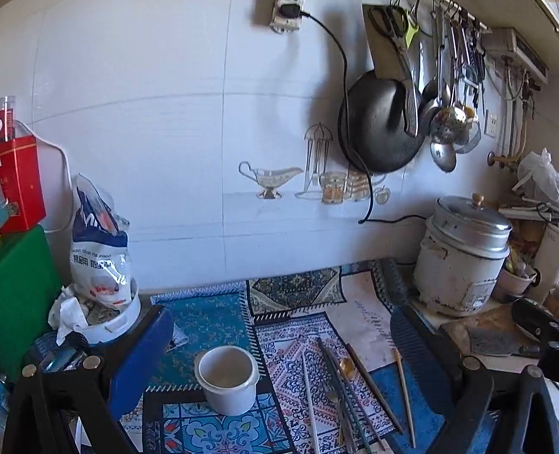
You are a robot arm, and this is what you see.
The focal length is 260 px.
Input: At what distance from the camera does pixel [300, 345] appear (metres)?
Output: Around 0.49 metres
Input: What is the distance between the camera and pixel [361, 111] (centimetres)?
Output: Around 44 centimetres
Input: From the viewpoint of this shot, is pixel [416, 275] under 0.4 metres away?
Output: No
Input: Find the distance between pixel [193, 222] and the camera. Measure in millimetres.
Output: Around 523 millimetres
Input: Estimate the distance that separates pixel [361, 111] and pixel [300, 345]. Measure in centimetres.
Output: Around 47 centimetres
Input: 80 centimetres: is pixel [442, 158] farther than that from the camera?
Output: No
